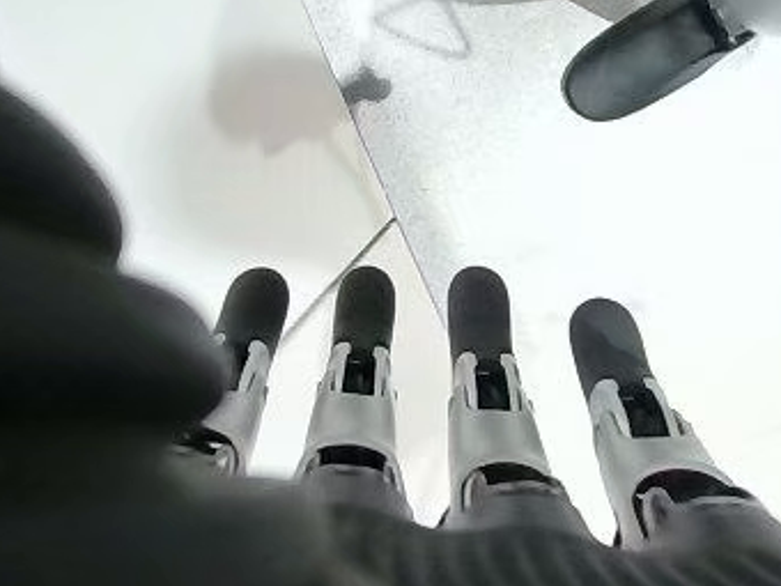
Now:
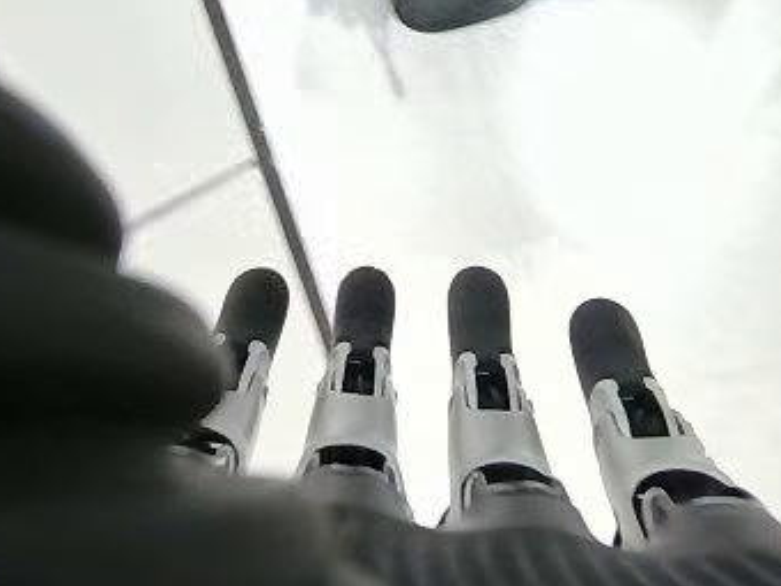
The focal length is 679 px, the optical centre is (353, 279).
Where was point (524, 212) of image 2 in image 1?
[704, 269]
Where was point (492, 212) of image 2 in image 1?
[669, 272]
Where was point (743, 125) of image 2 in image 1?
out of view
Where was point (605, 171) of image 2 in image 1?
out of view
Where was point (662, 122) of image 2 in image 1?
out of view
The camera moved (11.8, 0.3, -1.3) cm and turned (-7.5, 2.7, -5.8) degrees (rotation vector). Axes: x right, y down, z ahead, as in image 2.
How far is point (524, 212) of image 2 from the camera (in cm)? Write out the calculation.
In image 1: (704, 269)
Lens distortion: small
With the camera's turn undone = (704, 269) rotated by (7.5, -2.7, 5.8) degrees = (670, 214)
Shift in x = 670 - 524 = 146 px
Pixels from centre = 670 - 353 = 317 px
Depth = (focal length * move right - pixels from centre * move ahead) / shift = (679 * 11.8 - 317 * (-1.3)) / 146 = (8012.2 - (-412.1)) / 146 = 8424.3 / 146 = 57.7 cm
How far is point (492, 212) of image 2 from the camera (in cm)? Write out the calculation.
In image 1: (669, 272)
Lens distortion: small
With the camera's turn undone = (669, 272) rotated by (7.5, -2.7, 5.8) degrees = (636, 214)
Shift in x = 636 - 492 = 144 px
Pixels from centre = 636 - 353 = 283 px
Depth = (focal length * move right - pixels from centre * move ahead) / shift = (679 * 11.8 - 283 * (-1.3)) / 144 = (8012.2 - (-367.9)) / 144 = 8380.1 / 144 = 58.2 cm
